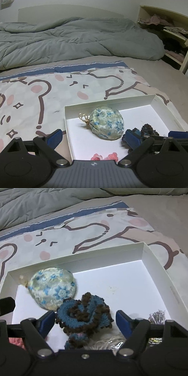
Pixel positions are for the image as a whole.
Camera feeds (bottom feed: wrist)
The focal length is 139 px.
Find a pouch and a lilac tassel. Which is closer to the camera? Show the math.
Pouch: pixel (52, 290), depth: about 24.9 cm
Lilac tassel: pixel (157, 316), depth: about 16.8 cm
Compare the depths: 16.8 < 24.9
Closer: lilac tassel
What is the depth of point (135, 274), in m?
0.280
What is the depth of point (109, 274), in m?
0.288
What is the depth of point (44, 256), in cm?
37.2
